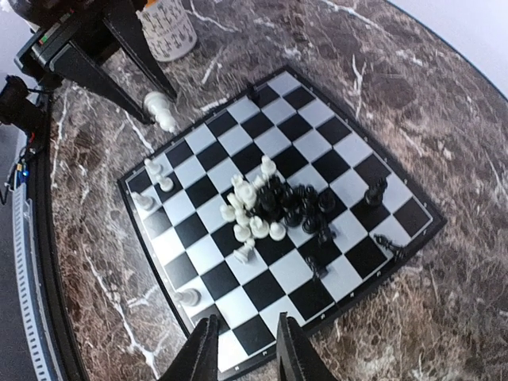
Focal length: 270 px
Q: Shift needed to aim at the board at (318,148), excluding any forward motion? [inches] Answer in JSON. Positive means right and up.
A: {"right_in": 3.0, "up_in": 0.2}
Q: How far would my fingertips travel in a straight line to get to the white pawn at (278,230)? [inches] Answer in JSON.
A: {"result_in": 6.1}
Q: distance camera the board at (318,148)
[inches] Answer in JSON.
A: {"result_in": 11.2}
